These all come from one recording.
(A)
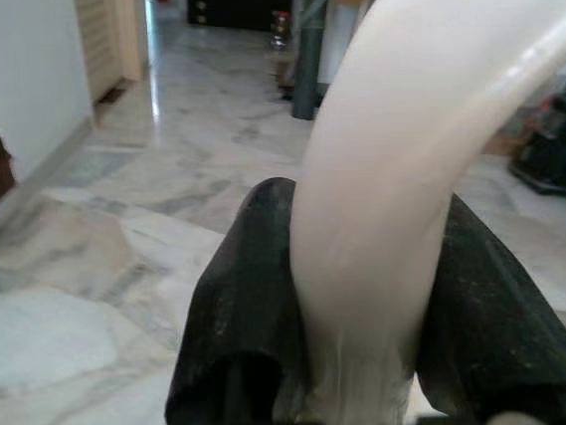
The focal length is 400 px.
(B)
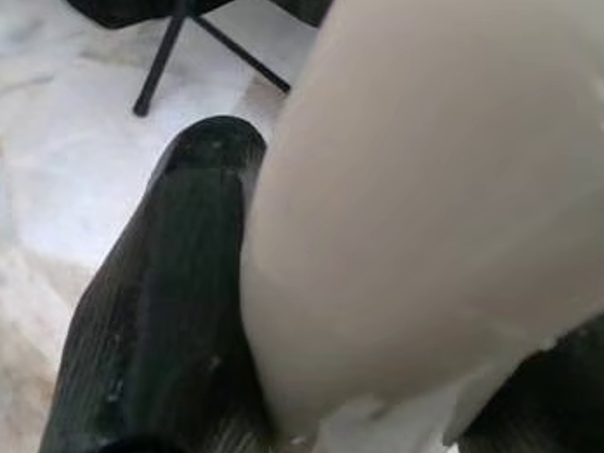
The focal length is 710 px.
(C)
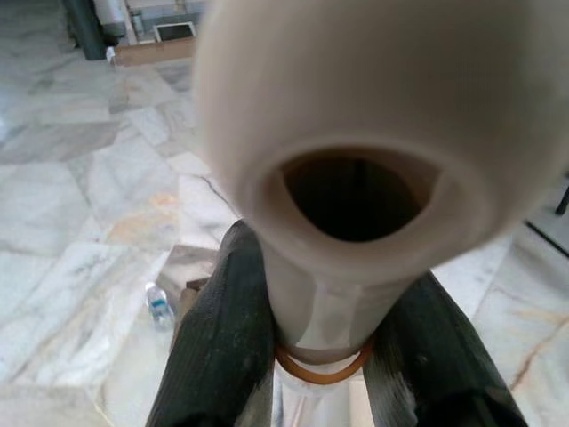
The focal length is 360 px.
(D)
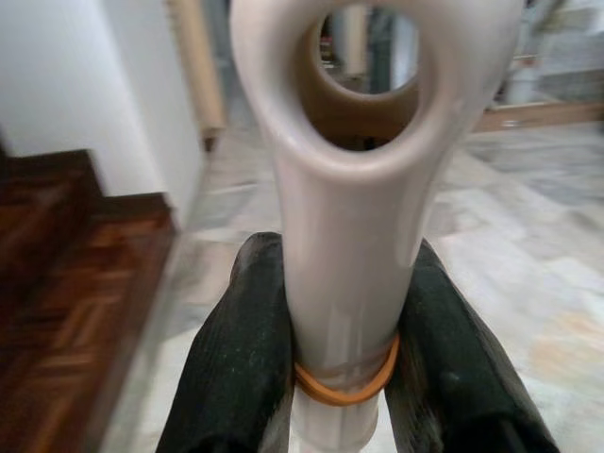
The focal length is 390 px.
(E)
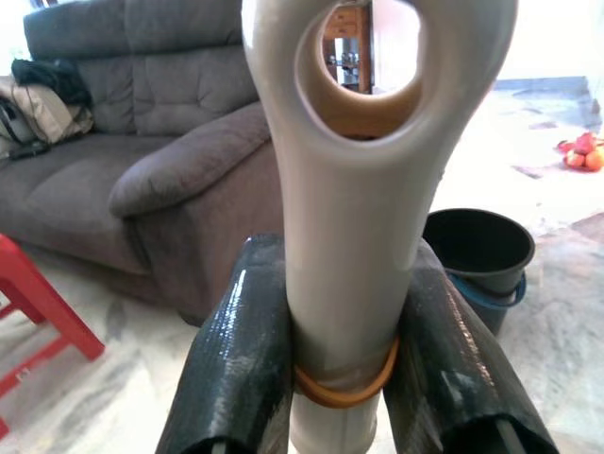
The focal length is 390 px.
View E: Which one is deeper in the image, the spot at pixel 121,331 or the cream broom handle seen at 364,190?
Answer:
the spot at pixel 121,331
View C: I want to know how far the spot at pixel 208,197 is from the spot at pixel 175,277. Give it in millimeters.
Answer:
339 millimetres
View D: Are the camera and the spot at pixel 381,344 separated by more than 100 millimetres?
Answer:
nope
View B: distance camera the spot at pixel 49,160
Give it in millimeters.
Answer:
998 millimetres
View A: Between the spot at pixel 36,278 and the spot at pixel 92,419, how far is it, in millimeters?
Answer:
399 millimetres
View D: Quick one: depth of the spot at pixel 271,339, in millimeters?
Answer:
61 millimetres
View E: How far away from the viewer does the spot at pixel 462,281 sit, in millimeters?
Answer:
854 millimetres
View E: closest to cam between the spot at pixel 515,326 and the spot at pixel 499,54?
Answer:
the spot at pixel 499,54
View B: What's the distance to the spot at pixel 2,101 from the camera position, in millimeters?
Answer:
1069 millimetres
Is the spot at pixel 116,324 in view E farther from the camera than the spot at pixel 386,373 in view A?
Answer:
yep
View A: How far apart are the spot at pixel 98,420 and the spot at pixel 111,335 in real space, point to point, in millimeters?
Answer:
172 millimetres
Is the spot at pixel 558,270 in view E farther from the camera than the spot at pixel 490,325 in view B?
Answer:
yep
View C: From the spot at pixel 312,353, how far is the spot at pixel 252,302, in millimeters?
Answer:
16 millimetres
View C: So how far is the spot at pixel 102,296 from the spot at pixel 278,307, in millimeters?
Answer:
1013 millimetres
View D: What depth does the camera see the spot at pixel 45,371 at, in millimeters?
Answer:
765 millimetres
